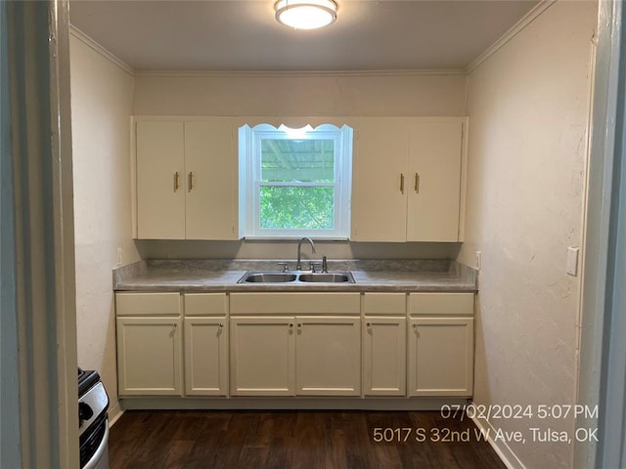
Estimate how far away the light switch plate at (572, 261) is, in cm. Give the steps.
Edge pixels: (573, 247), (571, 276)
True size ≈ 11.9 cm
Size in the image = √((573 - 571)² + (276 - 247)²) = 29 px
Focal length ≈ 380 px
Depth = focal length · true size / size in the image = 380 · 11.9 / 29 = 155.9 cm
